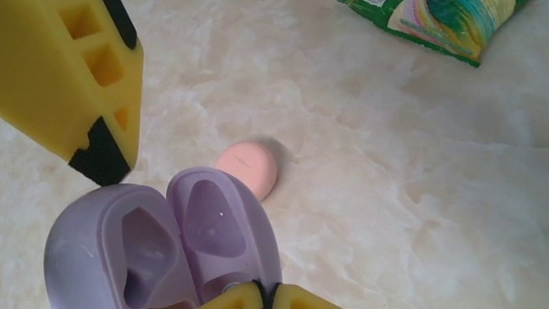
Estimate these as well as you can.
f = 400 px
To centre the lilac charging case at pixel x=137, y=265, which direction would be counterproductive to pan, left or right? Right.
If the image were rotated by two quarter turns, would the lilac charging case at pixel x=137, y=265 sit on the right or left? Right.
